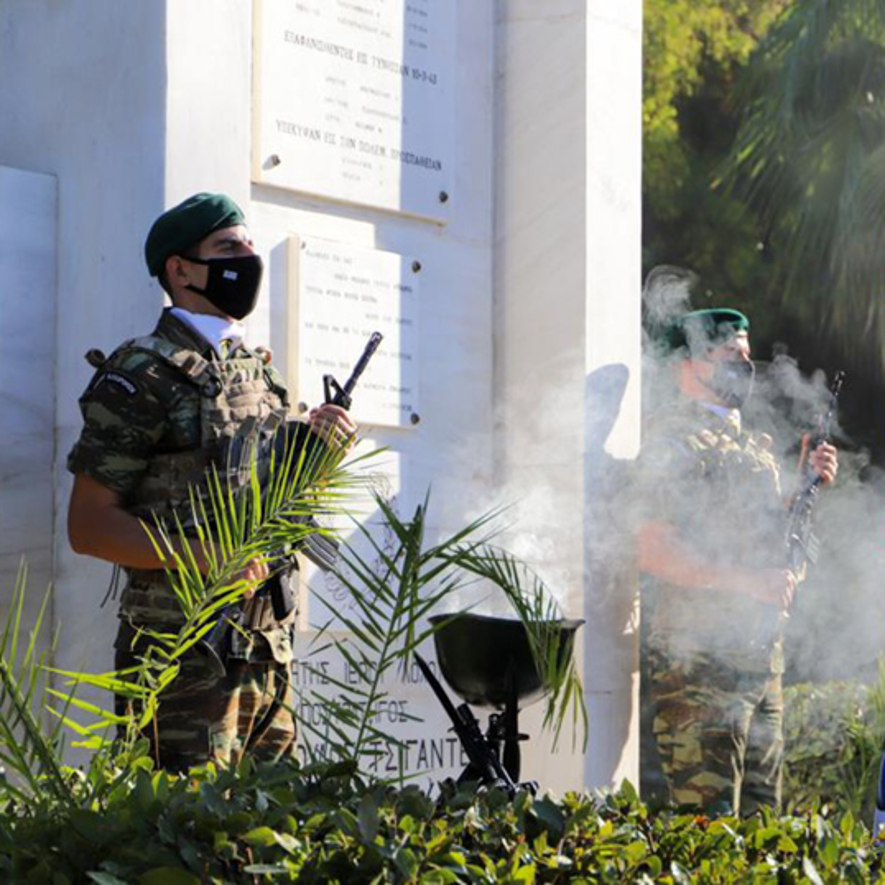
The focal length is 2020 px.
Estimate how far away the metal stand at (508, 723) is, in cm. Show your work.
Edge pixels: (515, 658), (503, 780)
Actual size ≈ 35.6 cm
Size in pixels = √((515 - 503)² + (780 - 658)²) = 123 px
Distance from the camera = focal length × actual size / size in pixels = 2020 × 35.6 / 123 = 584.7 cm
